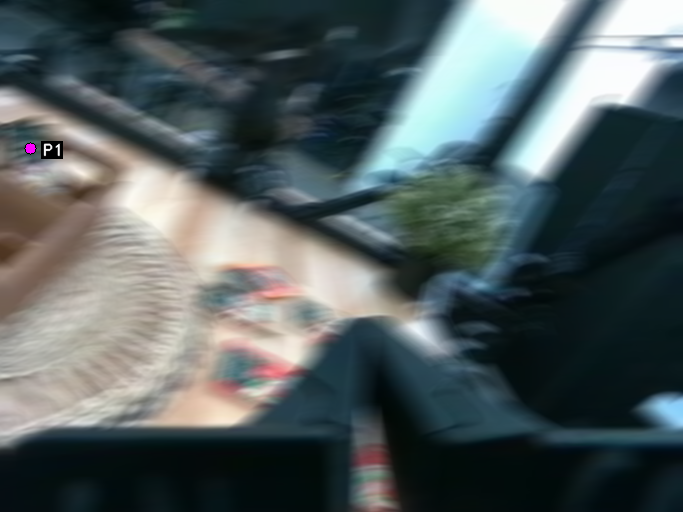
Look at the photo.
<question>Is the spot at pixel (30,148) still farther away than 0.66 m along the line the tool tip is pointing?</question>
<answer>no</answer>
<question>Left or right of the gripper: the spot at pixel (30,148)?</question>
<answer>left</answer>
